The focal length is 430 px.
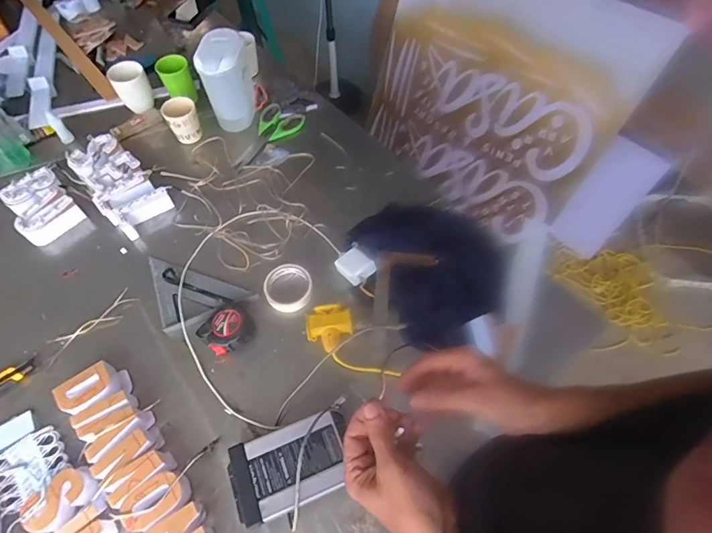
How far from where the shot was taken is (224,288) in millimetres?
823

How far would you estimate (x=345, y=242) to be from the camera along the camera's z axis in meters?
0.862

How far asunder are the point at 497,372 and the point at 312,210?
610 mm

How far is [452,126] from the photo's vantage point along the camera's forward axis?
5.392ft

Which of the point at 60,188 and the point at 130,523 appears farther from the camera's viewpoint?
the point at 60,188

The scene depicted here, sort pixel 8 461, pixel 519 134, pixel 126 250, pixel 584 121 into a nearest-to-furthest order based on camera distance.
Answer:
pixel 8 461
pixel 126 250
pixel 584 121
pixel 519 134

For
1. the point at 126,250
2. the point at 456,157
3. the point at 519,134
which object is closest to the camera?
the point at 126,250

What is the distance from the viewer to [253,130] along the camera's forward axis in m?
1.078

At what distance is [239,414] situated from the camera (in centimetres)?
70.8

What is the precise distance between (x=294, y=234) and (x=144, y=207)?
32.9 centimetres

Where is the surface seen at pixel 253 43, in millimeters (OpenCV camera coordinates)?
(-269, -585, 1113)

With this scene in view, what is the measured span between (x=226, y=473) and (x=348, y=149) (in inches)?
28.99

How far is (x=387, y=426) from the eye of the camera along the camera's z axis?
1.271 ft

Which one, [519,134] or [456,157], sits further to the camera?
[456,157]

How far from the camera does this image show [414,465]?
0.375 metres

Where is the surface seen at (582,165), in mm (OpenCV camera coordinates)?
(805, -361, 1513)

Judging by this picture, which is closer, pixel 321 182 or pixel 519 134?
pixel 321 182

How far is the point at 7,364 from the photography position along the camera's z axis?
2.468ft

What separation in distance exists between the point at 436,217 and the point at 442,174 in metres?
0.892

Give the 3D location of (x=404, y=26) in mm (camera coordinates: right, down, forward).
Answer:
(179, -888, 1572)

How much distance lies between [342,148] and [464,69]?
84.0 centimetres

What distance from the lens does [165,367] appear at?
752 millimetres

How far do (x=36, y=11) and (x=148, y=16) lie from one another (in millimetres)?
314
